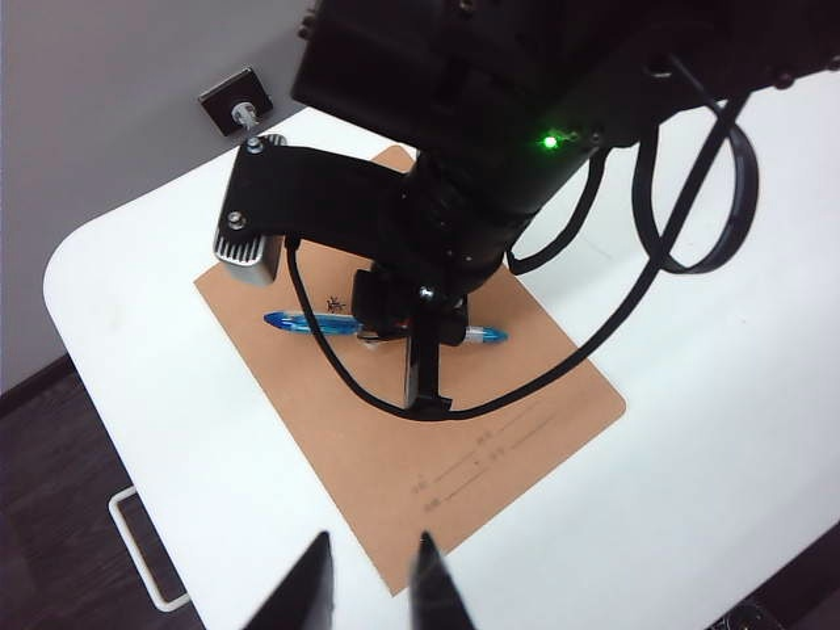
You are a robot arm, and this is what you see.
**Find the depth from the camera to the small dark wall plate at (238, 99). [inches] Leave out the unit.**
34.6

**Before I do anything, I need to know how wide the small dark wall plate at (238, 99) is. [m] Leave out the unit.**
0.089

